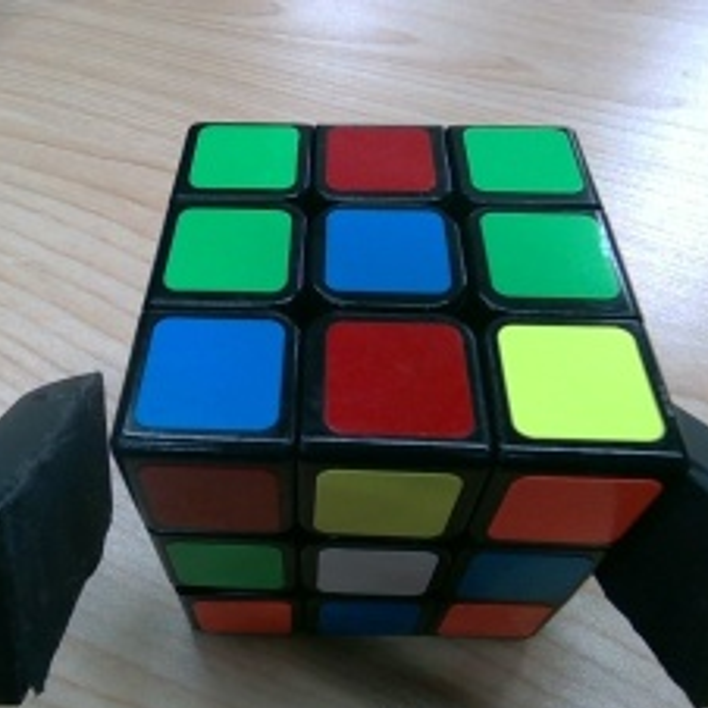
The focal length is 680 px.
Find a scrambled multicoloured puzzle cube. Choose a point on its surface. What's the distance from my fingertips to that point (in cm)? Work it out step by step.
Where the fingertips would meet: pixel (330, 415), depth ≈ 11.2 cm
Scrambled multicoloured puzzle cube: pixel (396, 440), depth ≈ 6.1 cm
Ahead = object depth − fingertip depth = 6.1 − 11.2 = -5.1 cm
Right of the fingertips ≈ 0.2 cm
Down from the fingertips ≈ -0.1 cm
Total distance = √(ahead² + right² + down²) = √((-5.1)² + 0.2² + (-0.1)²) = 5.1 cm
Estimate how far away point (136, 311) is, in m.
0.153
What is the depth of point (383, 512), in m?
0.067
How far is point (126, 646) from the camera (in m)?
0.109
